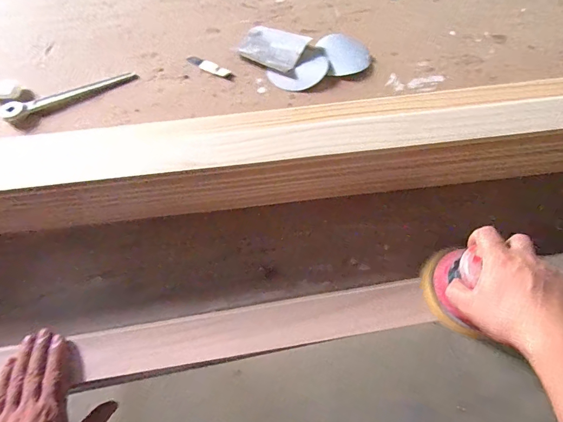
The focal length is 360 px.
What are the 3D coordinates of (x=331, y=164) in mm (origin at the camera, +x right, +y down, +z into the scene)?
(66, -62, 472)

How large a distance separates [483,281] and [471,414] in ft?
3.874

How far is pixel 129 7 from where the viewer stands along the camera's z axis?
82.9 centimetres

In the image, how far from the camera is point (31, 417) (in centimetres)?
39.2

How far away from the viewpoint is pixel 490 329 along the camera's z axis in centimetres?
35.3

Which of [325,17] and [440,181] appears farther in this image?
[325,17]

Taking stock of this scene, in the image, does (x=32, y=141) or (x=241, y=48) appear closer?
(x=32, y=141)

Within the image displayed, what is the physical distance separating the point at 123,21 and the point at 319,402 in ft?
4.469

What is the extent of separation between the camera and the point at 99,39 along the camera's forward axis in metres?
0.777

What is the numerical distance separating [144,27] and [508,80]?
0.755 m

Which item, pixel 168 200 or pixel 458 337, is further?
pixel 458 337

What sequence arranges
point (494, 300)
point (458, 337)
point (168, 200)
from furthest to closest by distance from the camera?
point (458, 337) → point (168, 200) → point (494, 300)

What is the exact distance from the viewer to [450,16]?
0.789 metres

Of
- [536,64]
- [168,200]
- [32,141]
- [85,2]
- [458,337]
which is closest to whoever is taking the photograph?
[168,200]

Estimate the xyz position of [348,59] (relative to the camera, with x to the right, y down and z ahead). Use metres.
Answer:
(0.133, -0.298, 0.700)

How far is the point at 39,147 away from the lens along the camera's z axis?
0.656 meters

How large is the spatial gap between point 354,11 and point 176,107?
1.520 feet

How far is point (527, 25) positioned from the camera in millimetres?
779

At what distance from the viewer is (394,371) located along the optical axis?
4.421ft

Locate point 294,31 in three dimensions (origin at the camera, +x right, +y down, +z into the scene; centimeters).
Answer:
(2.8, -38.5, 76.0)

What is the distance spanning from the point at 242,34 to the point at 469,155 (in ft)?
1.713

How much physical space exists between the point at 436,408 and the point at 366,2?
133.6 cm

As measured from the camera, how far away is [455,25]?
772 millimetres
